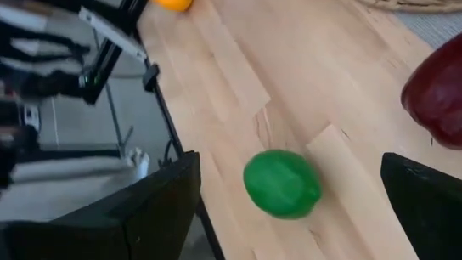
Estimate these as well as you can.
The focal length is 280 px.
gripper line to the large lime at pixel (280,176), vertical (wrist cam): 92 mm down
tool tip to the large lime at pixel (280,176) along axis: 133 mm
